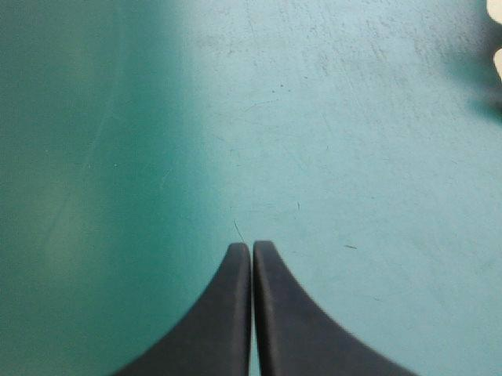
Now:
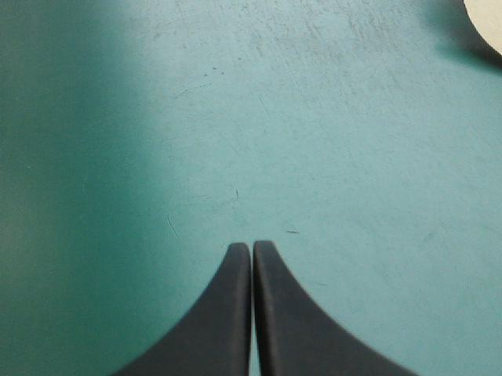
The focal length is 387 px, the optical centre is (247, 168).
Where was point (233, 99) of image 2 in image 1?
[298, 115]
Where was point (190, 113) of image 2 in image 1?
[257, 127]
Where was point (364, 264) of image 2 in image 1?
[420, 285]
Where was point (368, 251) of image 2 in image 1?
[424, 272]
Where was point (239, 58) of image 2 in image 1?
[305, 77]
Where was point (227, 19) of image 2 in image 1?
[296, 39]
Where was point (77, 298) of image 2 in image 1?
[153, 286]
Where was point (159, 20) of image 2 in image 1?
[232, 38]
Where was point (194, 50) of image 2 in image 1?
[264, 67]
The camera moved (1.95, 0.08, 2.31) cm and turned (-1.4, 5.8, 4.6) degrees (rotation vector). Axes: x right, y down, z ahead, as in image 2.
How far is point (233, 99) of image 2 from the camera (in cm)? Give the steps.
In image 1: (298, 115)
Lens distortion: small
Corrected for the turn = (298, 115) rotated by (1.4, -5.8, -4.6) degrees = (254, 103)
Disparity in x = 254 - 233 = 21 px
Pixels from centre = 254 - 247 = 7 px
Depth = (focal length * move right - pixels from centre * move ahead) / disparity = (387 * 1.95 - 7 * 2.31) / 21 = (754.65 - 16.17) / 21 = 738.48 / 21 = 35.2 cm
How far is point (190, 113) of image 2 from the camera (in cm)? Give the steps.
In image 1: (257, 127)
Lens distortion: small
Corrected for the turn = (257, 127) rotated by (1.4, -5.8, -4.6) degrees = (214, 118)
Disparity in x = 214 - 190 = 24 px
Pixels from centre = 214 - 247 = -33 px
Depth = (focal length * move right - pixels from centre * move ahead) / disparity = (387 * 1.95 - (-33) * 2.31) / 24 = (754.65 - (-76.23)) / 24 = 830.88 / 24 = 34.6 cm
